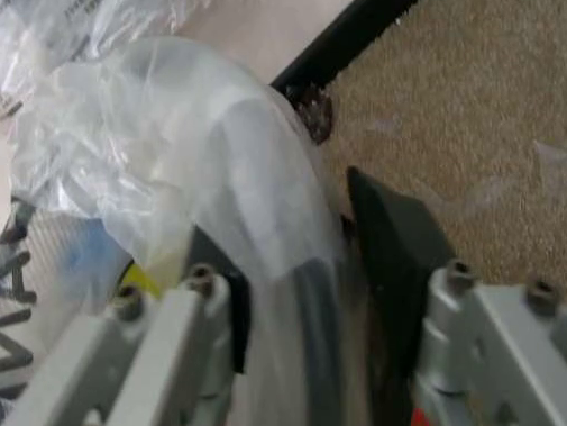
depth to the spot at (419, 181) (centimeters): 35.5
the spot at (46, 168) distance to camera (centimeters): 17.6
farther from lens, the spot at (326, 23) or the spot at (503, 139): spot at (326, 23)
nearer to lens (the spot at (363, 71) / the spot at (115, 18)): spot at (115, 18)
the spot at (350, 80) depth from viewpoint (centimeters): 42.8
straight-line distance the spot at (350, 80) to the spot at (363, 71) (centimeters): 1.6
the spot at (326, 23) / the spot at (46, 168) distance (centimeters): 31.0
